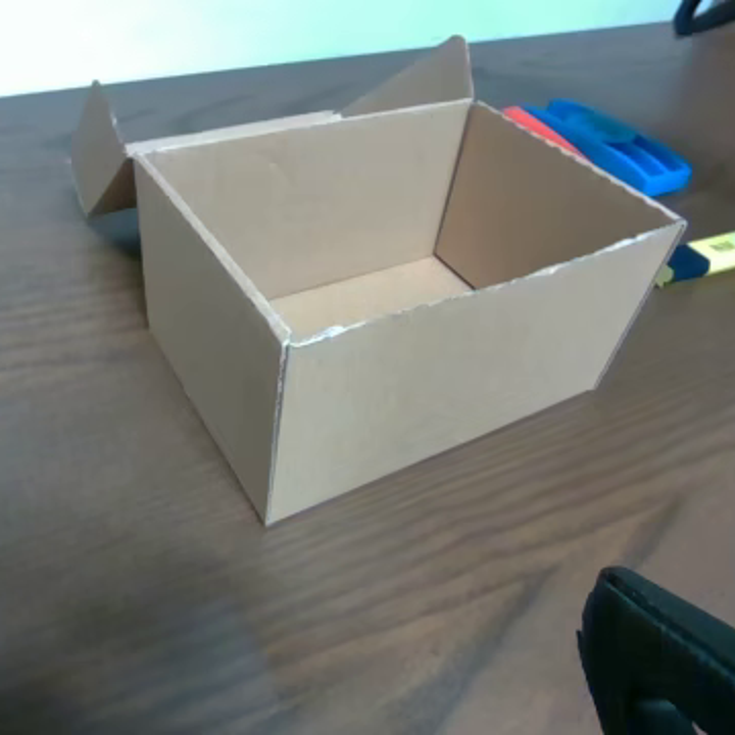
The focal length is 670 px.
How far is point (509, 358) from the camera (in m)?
0.281
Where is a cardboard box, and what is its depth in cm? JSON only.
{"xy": [401, 262], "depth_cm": 40.9}
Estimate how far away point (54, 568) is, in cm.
24.9
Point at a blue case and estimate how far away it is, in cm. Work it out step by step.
Position in the image: (623, 152)
Endpoints: (548, 108), (682, 185)
Size in pixels = √((682 − 548)² + (185 − 108)²) = 155 px
Actual size ≈ 12.2 cm
Depth = focal length × actual size ÷ size in pixels = 670 × 12.2 ÷ 155 = 52.7 cm
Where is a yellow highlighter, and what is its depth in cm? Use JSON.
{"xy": [719, 254], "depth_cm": 41.5}
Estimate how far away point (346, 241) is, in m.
0.380
